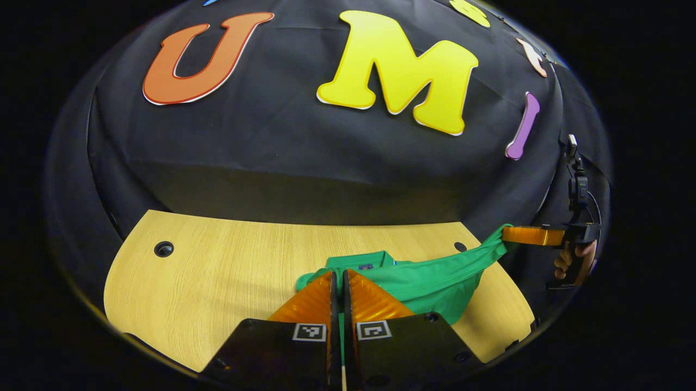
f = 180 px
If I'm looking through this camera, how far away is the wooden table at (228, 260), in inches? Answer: 11 inches
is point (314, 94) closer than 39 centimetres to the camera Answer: yes
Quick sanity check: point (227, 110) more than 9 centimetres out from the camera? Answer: yes
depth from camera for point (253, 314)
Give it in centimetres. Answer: 20 centimetres
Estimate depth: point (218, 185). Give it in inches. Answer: 11 inches
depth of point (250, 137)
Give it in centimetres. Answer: 24 centimetres
